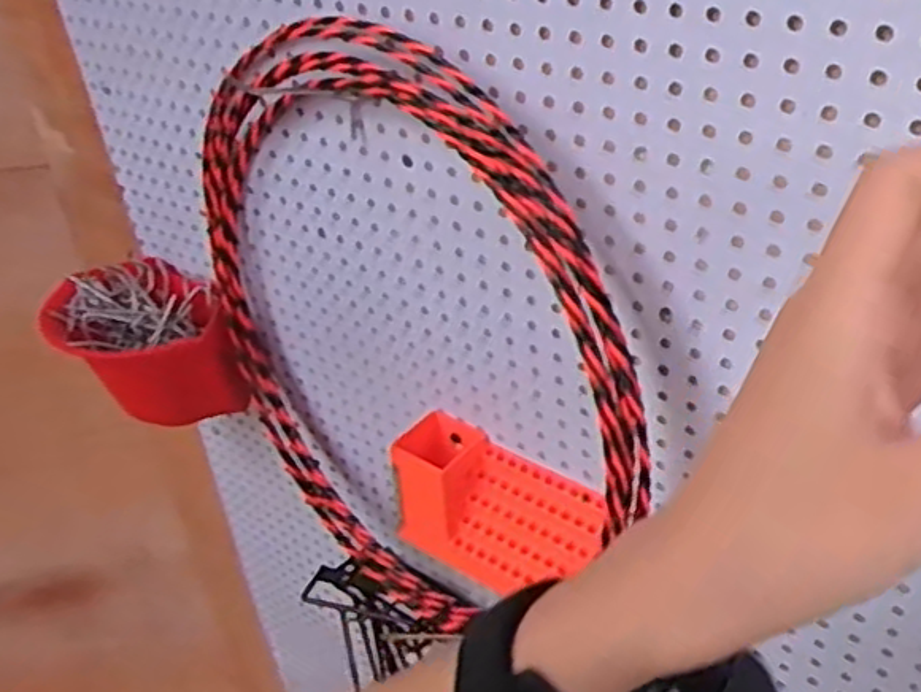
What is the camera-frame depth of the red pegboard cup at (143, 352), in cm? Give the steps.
Edges: (42, 336), (230, 337)
Real span across the view: about 14.1 cm
Span in the image = sqrt((230 - 42)^2 + (337 - 336)^2) = 188 px
Focal length: about 940 px
Distance from the camera = focal length * real span / span in the image = 940 * 14.1 / 188 = 70.5 cm
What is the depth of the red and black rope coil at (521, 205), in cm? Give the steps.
Edges: (337, 16), (602, 543)
Real span across the view: about 35.6 cm
Span in the image = sqrt((602 - 337)^2 + (543 - 16)^2) = 590 px
Distance from the camera = focal length * real span / span in the image = 940 * 35.6 / 590 = 56.7 cm
